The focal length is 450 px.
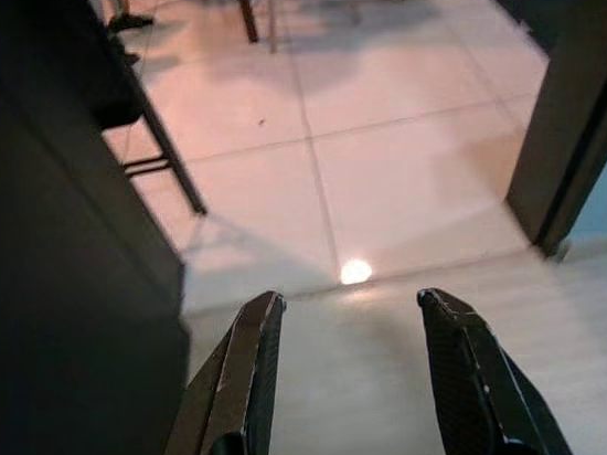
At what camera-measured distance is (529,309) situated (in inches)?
33.99

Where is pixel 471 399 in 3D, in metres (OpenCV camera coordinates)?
(0.029, 0.029, 0.076)

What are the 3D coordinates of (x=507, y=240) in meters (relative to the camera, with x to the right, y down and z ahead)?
(0.441, 0.027, 0.963)

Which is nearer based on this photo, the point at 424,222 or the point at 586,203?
the point at 586,203

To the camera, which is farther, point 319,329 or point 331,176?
point 331,176

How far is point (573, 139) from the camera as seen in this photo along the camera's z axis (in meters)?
0.742

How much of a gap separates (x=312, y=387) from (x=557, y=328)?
18.70 inches

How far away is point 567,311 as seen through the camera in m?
0.851

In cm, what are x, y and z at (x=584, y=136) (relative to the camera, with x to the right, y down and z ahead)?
(45.4, -14.7, 71.4)

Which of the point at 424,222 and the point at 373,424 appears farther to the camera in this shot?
the point at 424,222

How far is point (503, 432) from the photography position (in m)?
0.066

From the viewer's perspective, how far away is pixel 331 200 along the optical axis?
1110 millimetres

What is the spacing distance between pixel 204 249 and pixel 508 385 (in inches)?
40.56

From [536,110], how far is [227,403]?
3.045 ft

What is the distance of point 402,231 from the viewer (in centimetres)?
101.8

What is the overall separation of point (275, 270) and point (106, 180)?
404 millimetres

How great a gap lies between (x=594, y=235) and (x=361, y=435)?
1.917 feet

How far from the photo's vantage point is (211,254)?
1.055 metres

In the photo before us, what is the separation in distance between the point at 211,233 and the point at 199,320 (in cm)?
23.1

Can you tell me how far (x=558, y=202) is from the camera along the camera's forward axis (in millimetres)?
824

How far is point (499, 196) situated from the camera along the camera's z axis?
1.041 metres
